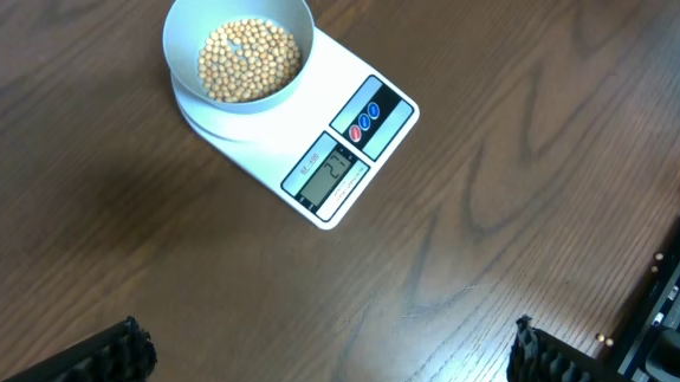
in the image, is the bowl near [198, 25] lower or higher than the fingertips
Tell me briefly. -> The bowl near [198, 25] is higher in the image.
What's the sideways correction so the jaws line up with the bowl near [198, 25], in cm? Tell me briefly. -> From here, 11.8 centimeters to the left.
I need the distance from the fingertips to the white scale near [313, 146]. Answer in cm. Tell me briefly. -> That's about 27.6 centimeters.
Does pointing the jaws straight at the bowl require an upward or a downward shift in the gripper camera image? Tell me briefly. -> Nudge it up.
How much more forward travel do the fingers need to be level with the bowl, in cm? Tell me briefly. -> Estimated 29.7 centimeters.
